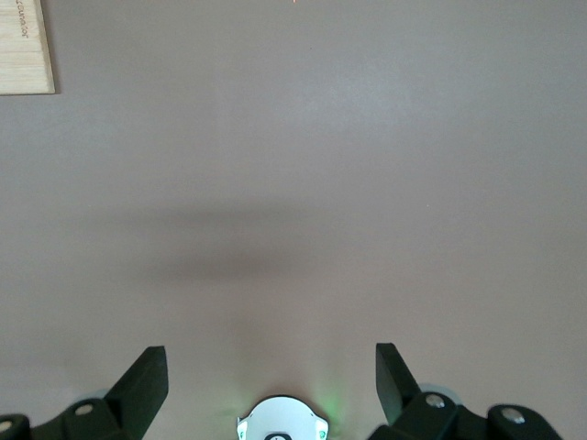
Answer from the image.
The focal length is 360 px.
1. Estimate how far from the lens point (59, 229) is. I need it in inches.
26.0
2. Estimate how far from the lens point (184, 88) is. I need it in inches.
23.7
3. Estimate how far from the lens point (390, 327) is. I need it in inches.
26.9
